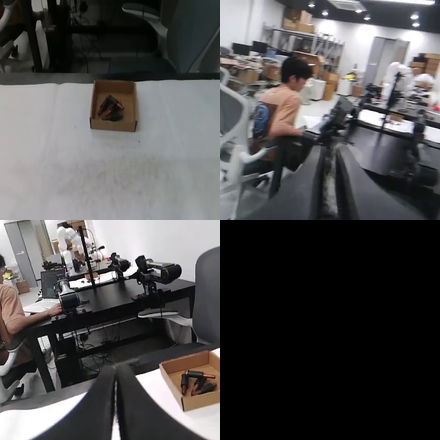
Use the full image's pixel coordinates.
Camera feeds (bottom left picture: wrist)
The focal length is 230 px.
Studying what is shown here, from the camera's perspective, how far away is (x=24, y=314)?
1.435m

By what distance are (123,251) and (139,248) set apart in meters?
0.689

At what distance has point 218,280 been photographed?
3.694 feet

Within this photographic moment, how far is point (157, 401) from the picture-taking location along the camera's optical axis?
0.564m

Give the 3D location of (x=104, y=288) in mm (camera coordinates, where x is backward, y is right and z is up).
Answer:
(-1992, -47, 364)

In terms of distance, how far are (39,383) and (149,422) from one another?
2.203 meters

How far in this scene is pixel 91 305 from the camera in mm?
1557

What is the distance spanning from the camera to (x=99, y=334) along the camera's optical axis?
2836 millimetres

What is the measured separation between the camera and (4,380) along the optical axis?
4.772ft

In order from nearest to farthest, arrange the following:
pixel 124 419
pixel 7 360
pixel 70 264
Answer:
pixel 124 419 → pixel 7 360 → pixel 70 264

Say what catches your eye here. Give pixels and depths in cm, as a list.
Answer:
- black desk (103, 304): 152.5 cm

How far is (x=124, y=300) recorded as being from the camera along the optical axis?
4.984 feet

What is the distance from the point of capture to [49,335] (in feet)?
4.665

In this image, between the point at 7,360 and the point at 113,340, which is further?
the point at 113,340

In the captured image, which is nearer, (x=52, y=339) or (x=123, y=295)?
(x=123, y=295)

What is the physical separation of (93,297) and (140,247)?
40.75 inches

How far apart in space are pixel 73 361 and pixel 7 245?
523.9 cm

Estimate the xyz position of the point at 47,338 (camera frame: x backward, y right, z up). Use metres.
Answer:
(-2.185, -0.595, -0.076)
